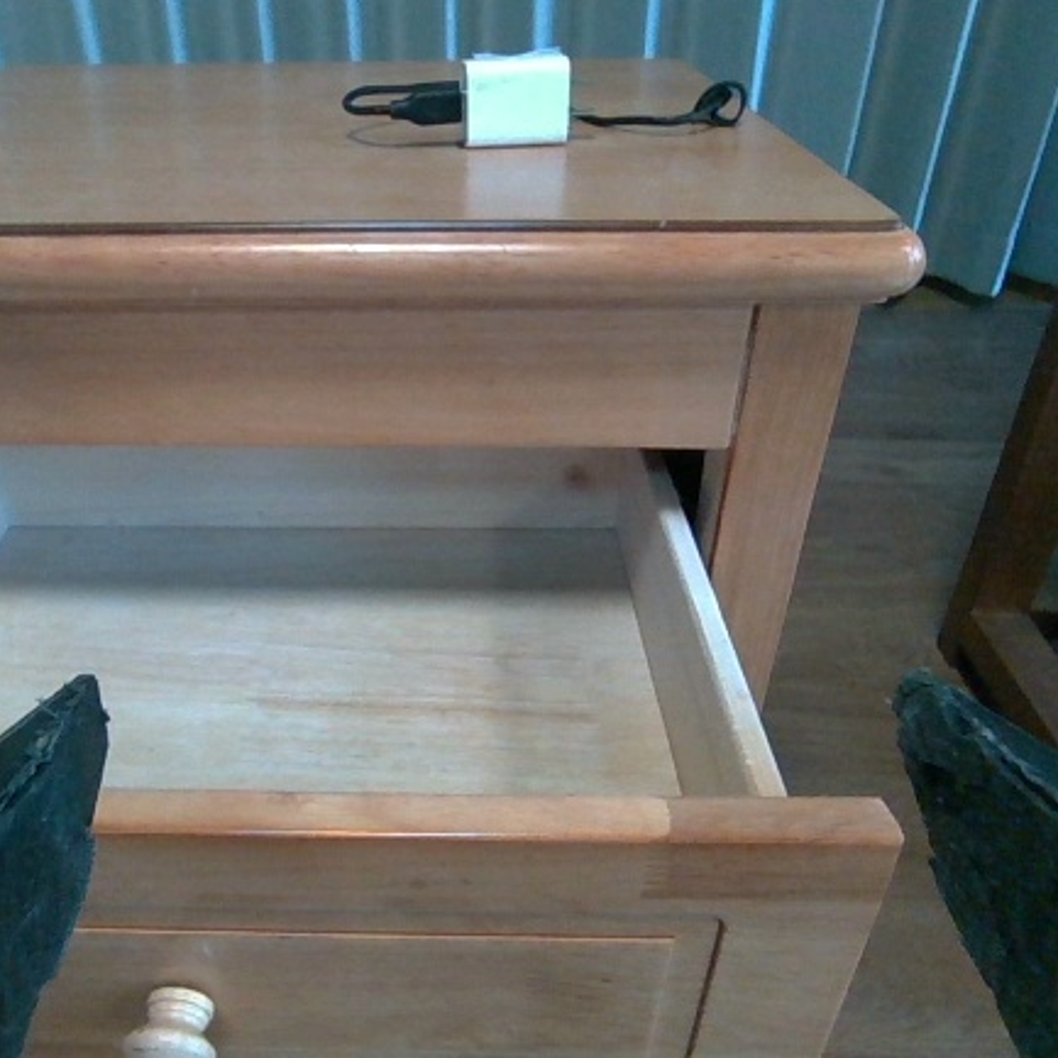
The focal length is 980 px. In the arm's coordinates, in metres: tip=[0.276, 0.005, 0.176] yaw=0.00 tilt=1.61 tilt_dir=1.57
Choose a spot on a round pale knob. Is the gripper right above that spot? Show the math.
Round pale knob: at (179, 1015)
Going straight down, the gripper lands: below the picture
Gap right in the picture ≈ -0.076 m
Gap up in the picture ≈ 0.085 m
Picture right, in the arm's axes = (cos(yaw), sin(yaw)) = (cos(0.00), sin(0.00)) = (1.000, 0.000)
Picture up, in the arm's axes = (-sin(yaw), cos(yaw)) = (0.000, 1.000)
Move = gap right × picture right + gap up × picture up = -0.076 × (1.000, 0.000) + 0.085 × (0.000, 1.000) = (-0.076, 0.085) m
Goal = tip + move = (0.276, 0.005) + (-0.076, 0.085) = (0.200, 0.090) m
Length of the move = √((-0.076)² + 0.085²) = 0.114 m
Lined up (within 0.02 m)? 0.114 ≥ 0.02, so no
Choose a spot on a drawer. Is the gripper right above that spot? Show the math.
Drawer: at (441, 766)
Going straight down, the gripper lands: below the picture
Gap right in the picture ≈ -0.003 m
Gap up in the picture ≈ 0.211 m
Picture right, in the arm's axes = (cos(yaw), sin(yaw)) = (cos(0.00), sin(0.00)) = (1.000, 0.000)
Picture up, in the arm's axes = (-sin(yaw), cos(yaw)) = (0.000, 1.000)
Move = gap right × picture right + gap up × picture up = -0.003 × (1.000, 0.000) + 0.211 × (0.000, 1.000) = (-0.003, 0.211) m
Goal = tip + move = (0.276, 0.005) + (-0.003, 0.211) = (0.273, 0.216) m
Length of the move = √((-0.003)² + 0.211²) = 0.211 m
Lined up (within 0.02 m)? 0.211 ≥ 0.02, so no
